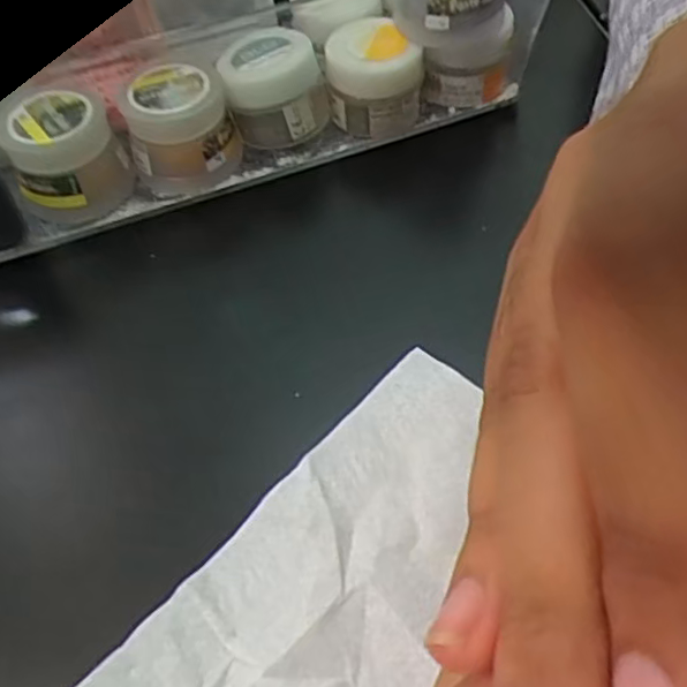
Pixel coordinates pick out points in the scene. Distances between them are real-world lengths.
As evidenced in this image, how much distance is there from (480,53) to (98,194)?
0.425 feet

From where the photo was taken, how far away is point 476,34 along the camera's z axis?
22.1 cm

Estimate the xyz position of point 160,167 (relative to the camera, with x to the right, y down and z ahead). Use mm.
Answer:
(-58, -56, 224)

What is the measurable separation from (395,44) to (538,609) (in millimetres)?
190

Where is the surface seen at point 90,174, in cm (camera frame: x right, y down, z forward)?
(-7.7, -5.1, 21.5)

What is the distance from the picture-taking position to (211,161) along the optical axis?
0.222m

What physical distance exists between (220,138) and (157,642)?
5.77 inches

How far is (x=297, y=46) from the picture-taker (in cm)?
22.2

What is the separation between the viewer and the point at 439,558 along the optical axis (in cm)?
16.3

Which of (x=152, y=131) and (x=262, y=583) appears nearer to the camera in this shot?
(x=262, y=583)

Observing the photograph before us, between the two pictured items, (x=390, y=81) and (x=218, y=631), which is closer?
(x=218, y=631)

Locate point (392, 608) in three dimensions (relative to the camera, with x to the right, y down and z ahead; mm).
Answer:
(11, 58, 155)

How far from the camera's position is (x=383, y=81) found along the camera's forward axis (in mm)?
220

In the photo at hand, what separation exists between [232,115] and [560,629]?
0.620 feet

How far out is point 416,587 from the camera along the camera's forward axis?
0.159 m

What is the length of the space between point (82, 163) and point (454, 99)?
0.124 m

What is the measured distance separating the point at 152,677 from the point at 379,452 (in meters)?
0.072

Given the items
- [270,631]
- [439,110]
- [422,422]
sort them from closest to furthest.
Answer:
[270,631], [422,422], [439,110]

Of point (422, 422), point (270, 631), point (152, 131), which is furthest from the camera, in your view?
point (152, 131)

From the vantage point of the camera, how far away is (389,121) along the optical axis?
23.4cm

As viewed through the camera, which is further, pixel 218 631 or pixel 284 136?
pixel 284 136

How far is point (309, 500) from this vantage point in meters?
0.168

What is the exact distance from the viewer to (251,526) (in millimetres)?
168
